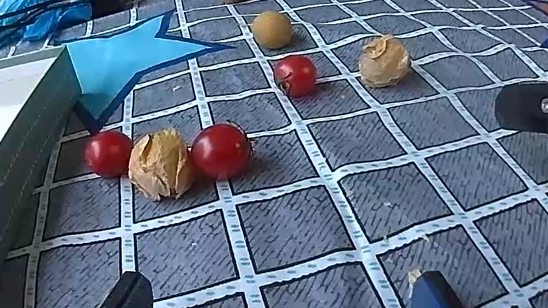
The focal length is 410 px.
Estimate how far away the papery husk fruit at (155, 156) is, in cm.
16.4
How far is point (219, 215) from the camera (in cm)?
15.7
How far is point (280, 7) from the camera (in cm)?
32.1
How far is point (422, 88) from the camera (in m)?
0.217
